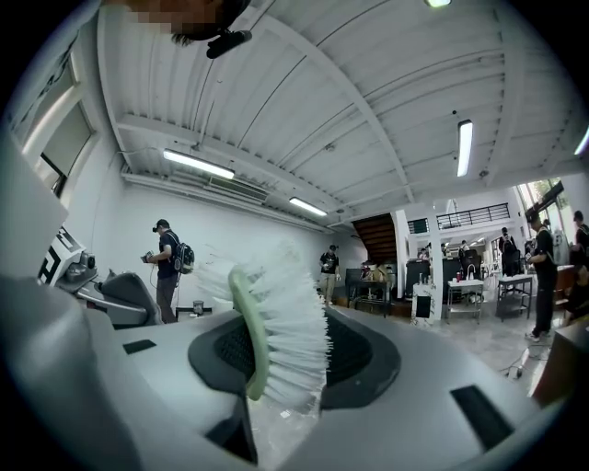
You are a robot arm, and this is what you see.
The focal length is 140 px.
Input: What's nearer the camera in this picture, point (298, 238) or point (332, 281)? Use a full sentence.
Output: Of point (298, 238) and point (332, 281), the one in front from the camera's view is point (332, 281).
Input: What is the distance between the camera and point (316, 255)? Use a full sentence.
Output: From the lens, point (316, 255) is about 4.85m away.
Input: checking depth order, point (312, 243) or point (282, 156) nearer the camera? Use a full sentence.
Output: Measured from the camera, the closer of point (312, 243) and point (282, 156) is point (282, 156).
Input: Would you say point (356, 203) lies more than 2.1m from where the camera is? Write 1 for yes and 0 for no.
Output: 1
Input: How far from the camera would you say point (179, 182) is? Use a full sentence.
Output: Along the camera's viewing axis, point (179, 182) is 2.17m out.
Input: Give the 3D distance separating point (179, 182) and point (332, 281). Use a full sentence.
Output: The 3D distance between point (179, 182) and point (332, 281) comes to 4.34m.
